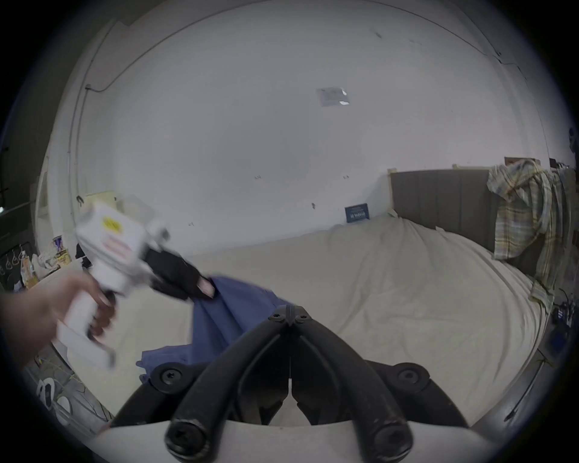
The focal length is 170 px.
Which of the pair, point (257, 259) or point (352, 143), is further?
point (352, 143)

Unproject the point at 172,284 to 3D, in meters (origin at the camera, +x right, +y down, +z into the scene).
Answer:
(-0.146, 0.066, 0.177)

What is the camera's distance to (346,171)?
1132 millimetres

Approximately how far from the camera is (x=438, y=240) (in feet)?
1.74

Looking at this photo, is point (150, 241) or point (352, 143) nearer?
point (150, 241)

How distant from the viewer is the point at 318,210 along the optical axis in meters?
1.21

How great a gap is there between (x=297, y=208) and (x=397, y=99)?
1.27m

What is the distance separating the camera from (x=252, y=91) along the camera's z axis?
993 mm

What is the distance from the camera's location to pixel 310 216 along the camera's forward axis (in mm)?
1221

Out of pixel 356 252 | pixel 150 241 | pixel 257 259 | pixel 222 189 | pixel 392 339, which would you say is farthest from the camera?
pixel 222 189

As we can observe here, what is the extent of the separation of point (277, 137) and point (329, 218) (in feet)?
2.27

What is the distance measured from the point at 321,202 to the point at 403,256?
0.74m

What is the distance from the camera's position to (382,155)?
3.539ft

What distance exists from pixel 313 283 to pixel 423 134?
59.48 inches

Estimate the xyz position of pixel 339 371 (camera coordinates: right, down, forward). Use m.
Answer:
(0.019, 0.052, 0.048)

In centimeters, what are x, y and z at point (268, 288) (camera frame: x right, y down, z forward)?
(-7.5, 20.6, 59.9)

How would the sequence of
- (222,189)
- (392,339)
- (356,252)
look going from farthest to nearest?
1. (222,189)
2. (356,252)
3. (392,339)

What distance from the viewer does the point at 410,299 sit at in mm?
354

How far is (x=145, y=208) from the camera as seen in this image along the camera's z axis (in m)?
1.26

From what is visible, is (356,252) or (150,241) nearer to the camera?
(150,241)

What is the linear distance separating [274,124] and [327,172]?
0.52 m

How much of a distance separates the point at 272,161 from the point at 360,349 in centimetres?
116.0

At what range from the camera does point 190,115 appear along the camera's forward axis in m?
1.04
